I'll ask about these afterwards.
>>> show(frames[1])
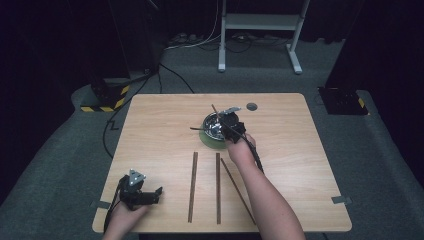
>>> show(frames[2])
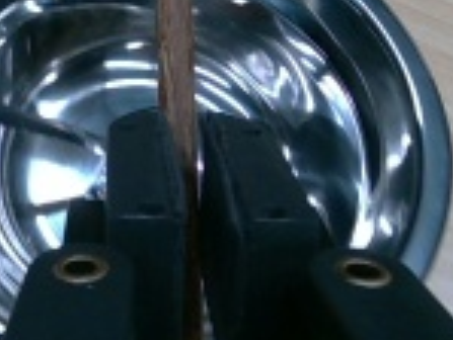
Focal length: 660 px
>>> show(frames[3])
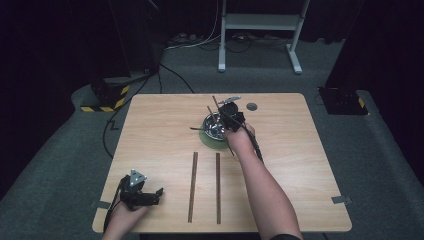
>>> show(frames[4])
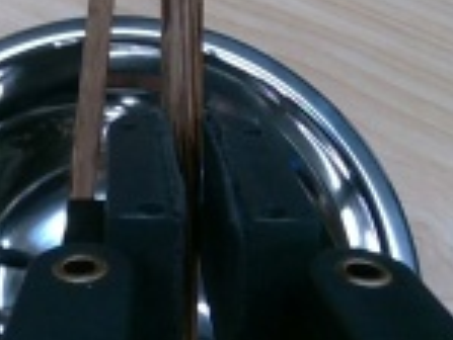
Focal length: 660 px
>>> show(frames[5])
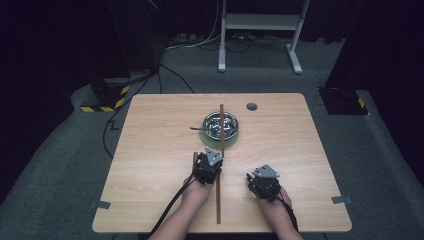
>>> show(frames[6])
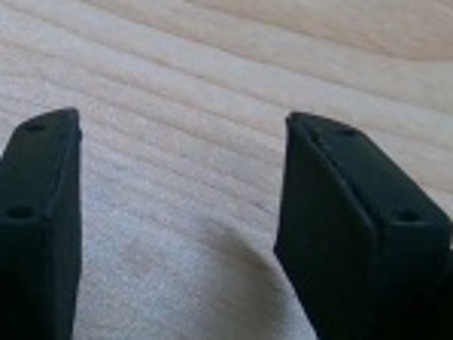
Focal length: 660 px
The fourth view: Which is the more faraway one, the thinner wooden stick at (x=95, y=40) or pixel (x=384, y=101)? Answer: Pixel (x=384, y=101)
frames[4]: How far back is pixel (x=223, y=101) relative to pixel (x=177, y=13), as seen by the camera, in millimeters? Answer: 79 mm
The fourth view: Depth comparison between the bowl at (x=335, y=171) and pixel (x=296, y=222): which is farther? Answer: The bowl at (x=335, y=171)
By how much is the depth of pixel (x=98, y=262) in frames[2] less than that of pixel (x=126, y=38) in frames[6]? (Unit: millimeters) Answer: 60 mm
